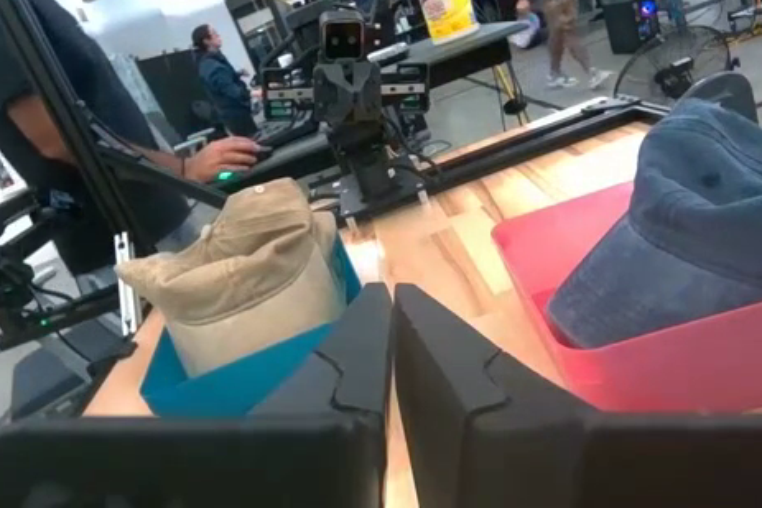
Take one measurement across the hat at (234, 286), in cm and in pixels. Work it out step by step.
True size ≈ 18.4 cm
Endpoints: (167, 328), (334, 225)
Size in the image = √((334 − 167)² + (328 − 225)²) = 196 px
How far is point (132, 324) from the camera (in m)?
0.72
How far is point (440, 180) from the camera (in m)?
0.77
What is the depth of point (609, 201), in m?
0.42
